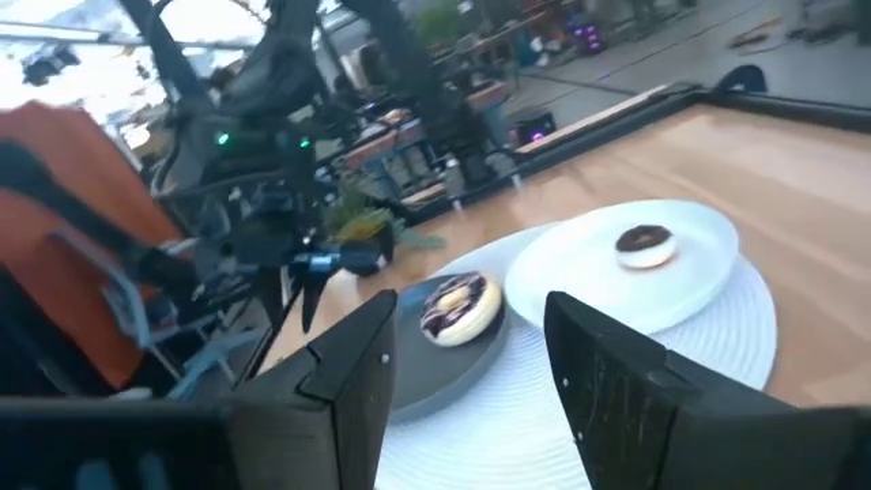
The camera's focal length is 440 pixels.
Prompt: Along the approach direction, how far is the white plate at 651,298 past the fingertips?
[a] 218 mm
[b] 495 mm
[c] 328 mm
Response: a

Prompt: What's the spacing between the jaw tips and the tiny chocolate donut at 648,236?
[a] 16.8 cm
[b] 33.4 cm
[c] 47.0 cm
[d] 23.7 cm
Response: b

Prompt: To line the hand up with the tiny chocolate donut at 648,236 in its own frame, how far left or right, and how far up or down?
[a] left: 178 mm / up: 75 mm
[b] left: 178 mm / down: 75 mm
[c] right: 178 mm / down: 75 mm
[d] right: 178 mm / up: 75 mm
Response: c

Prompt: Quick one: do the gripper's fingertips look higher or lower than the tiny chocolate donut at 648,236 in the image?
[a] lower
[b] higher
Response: a

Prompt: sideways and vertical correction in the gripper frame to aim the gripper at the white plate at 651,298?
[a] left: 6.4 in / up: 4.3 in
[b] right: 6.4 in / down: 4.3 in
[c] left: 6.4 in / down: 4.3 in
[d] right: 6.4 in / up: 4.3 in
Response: b

